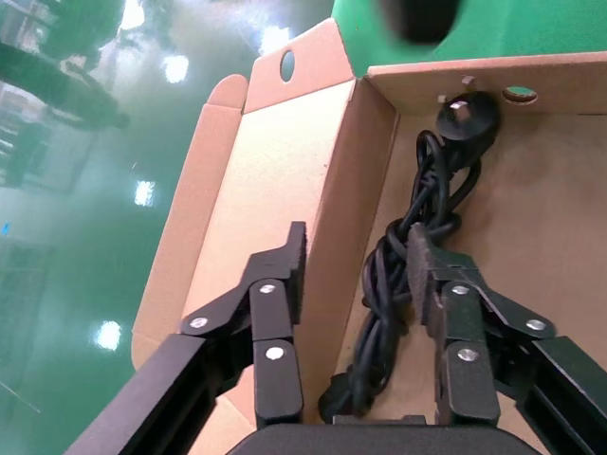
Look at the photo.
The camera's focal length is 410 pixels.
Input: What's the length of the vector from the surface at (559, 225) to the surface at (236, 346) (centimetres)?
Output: 18.8
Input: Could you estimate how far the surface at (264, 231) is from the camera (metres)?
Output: 0.314
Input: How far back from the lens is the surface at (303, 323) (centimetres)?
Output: 25.4
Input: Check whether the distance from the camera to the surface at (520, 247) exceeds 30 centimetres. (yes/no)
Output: no
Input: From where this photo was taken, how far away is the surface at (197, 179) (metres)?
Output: 0.414
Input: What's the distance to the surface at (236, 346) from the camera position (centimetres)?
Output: 11.3
